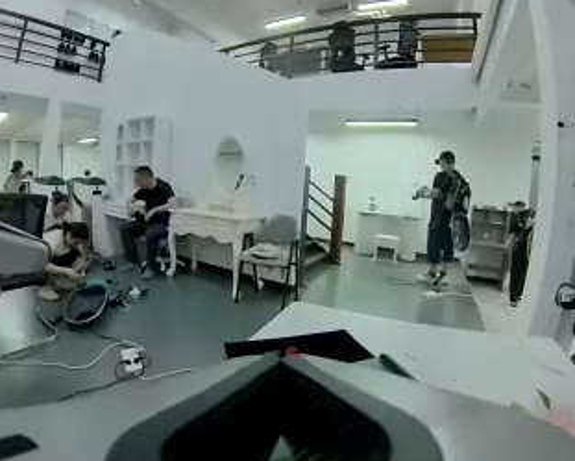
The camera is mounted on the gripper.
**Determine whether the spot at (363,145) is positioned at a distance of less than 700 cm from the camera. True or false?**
True.

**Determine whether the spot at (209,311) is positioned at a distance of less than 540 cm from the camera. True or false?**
True.

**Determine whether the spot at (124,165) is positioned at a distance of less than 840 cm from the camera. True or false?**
True.

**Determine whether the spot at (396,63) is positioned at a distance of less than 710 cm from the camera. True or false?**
True.

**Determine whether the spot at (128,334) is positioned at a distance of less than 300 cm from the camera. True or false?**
True.

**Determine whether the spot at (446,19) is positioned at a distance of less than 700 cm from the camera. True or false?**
True.

